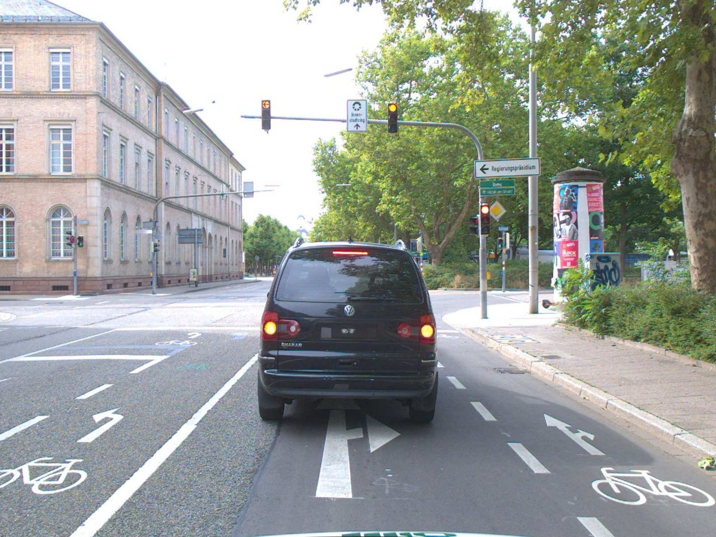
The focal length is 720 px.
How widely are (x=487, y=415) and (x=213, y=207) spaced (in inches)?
2575

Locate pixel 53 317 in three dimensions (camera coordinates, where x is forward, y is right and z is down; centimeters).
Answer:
(2232, -939, 145)

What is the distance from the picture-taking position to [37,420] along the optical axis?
6.99m

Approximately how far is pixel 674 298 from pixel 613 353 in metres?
1.23

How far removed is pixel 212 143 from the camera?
70675mm

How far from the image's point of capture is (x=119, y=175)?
42.0 meters

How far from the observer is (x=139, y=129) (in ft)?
151

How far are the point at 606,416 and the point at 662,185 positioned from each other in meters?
8.73

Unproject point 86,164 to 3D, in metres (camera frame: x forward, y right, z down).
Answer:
(38.24, -14.39, -5.22)

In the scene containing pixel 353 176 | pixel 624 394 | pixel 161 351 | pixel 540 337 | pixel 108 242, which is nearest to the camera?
pixel 624 394

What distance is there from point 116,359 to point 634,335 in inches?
346

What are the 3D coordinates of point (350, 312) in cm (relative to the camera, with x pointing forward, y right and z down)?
(624, -7, 36)

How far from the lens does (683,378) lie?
9097 mm

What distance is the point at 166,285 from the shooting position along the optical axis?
51.2 metres

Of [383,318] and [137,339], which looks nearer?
[383,318]

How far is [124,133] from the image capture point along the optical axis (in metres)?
43.0

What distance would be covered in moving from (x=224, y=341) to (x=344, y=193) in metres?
50.8

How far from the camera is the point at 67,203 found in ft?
125

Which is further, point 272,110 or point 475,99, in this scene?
point 272,110

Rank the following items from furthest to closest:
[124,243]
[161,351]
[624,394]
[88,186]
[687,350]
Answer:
[124,243] → [88,186] → [161,351] → [687,350] → [624,394]

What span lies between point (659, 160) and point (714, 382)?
6.50 m

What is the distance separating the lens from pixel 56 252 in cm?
3860

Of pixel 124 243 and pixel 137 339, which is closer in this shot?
pixel 137 339
